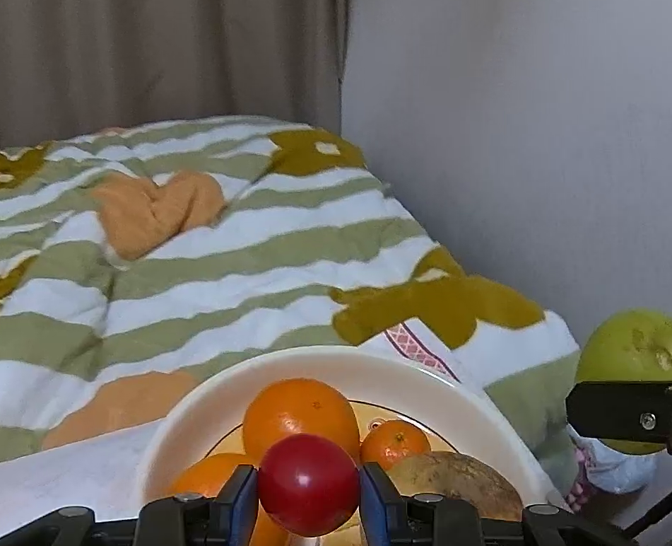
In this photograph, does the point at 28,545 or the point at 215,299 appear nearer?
the point at 28,545

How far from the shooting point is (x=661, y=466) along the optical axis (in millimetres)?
627

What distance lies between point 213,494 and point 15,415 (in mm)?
383

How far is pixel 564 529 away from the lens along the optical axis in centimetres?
8.6

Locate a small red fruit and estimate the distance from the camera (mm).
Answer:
(307, 484), 134 mm

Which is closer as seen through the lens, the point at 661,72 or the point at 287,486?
the point at 287,486

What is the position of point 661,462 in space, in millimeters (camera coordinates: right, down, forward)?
(480, 254, 626)

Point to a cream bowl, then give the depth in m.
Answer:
(461, 392), 0.288 m

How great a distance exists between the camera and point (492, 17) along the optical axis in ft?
2.589

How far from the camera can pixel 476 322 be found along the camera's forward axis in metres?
0.515

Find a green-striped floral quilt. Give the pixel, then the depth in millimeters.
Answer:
(99, 260), 670 millimeters

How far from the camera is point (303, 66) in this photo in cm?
132.5

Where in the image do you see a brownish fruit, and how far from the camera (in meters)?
(461, 482), 0.202 meters

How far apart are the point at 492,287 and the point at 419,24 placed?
25.56 inches

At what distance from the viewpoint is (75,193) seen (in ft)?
2.723

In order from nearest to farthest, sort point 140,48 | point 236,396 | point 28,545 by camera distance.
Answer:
point 28,545
point 236,396
point 140,48

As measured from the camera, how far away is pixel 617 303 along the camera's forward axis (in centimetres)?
69.6

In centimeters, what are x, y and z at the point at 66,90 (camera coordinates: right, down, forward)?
(-64.7, -47.2, 112.8)

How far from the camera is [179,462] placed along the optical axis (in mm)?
244

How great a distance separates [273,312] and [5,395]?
307 millimetres

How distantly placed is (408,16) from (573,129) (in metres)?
0.460

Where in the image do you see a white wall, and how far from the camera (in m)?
(629, 112), 0.613 m

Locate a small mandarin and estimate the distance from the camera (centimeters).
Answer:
[396, 442], 25.1 centimeters
